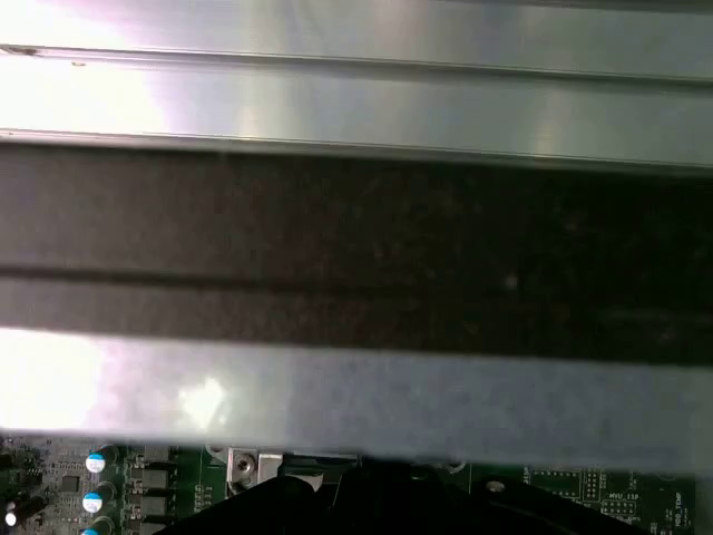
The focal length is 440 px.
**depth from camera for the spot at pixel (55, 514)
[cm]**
17.4 centimeters from the camera.

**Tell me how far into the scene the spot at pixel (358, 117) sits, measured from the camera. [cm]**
It's roughly 19.8 centimeters from the lens.

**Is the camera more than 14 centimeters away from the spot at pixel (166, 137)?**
yes

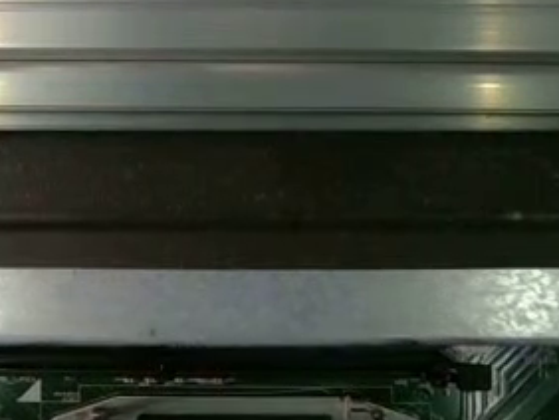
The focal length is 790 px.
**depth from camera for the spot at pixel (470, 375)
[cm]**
22.0 centimeters from the camera.

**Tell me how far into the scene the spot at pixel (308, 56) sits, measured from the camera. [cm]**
It's roughly 24.0 centimeters from the lens.

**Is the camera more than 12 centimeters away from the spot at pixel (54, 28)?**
yes

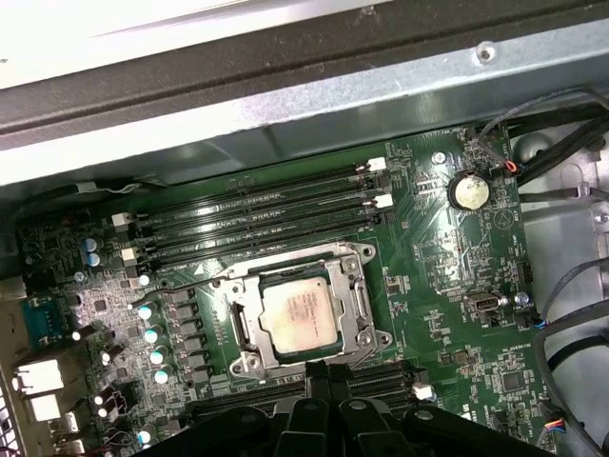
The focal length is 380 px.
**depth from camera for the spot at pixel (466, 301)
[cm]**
23.0 centimeters from the camera.

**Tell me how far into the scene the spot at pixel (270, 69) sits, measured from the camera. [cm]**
It's roughly 7.4 centimeters from the lens.

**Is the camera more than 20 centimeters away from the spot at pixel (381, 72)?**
no

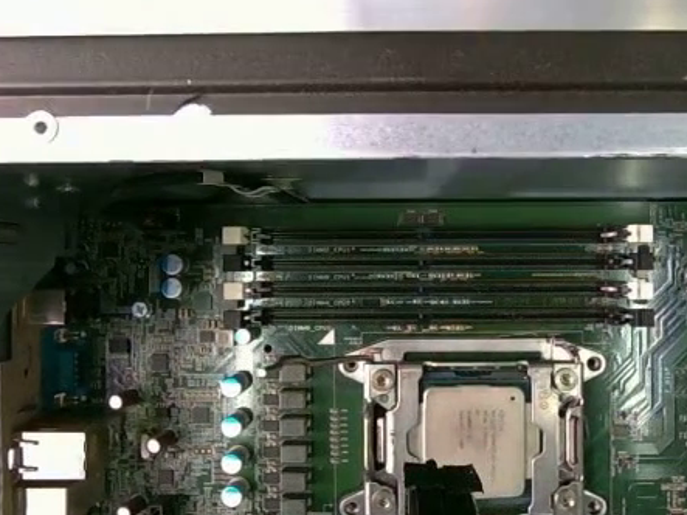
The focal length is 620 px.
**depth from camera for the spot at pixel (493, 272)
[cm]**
23.2 centimeters from the camera.

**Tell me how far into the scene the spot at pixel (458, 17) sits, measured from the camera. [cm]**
It's roughly 25.5 centimeters from the lens.

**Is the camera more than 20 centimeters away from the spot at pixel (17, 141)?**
no

